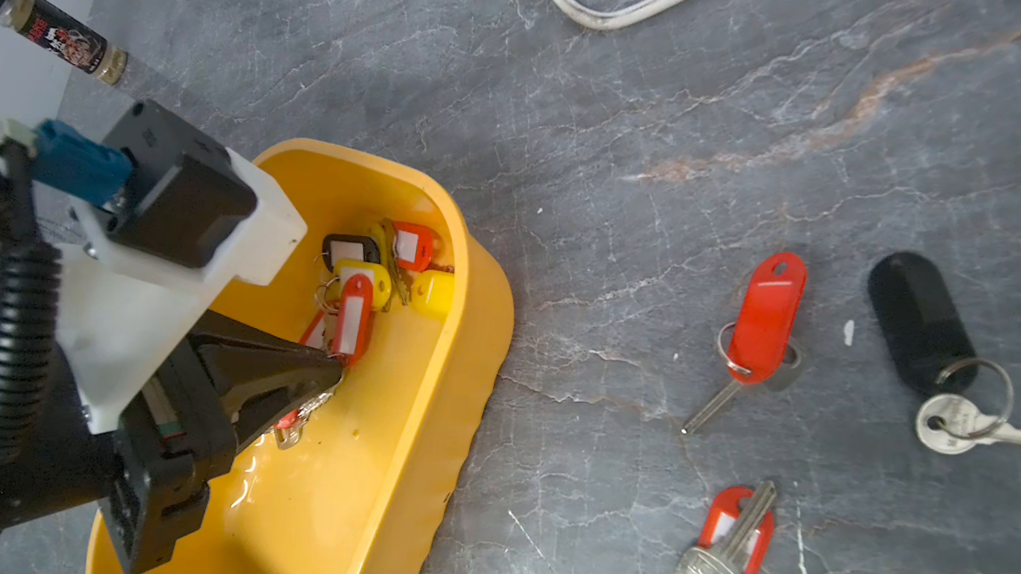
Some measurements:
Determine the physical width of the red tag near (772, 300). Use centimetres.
Approx. 1.9 cm
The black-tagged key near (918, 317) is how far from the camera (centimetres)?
Approx. 15.8 cm
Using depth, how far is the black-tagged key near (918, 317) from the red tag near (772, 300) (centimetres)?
Approx. 4.6 cm
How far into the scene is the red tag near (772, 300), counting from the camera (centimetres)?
Approx. 17.2 cm
